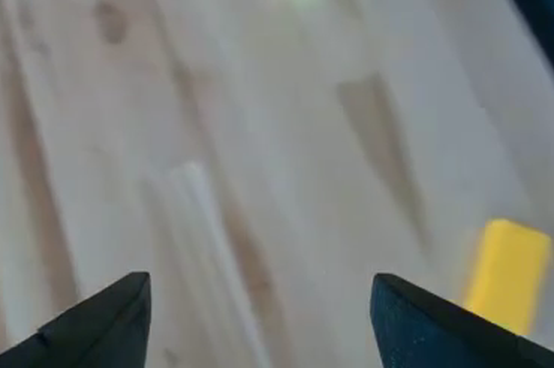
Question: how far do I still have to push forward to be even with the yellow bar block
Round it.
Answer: Still 14 cm.

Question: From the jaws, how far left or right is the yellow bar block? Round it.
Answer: Roughly 14 cm right for the yellow bar block.

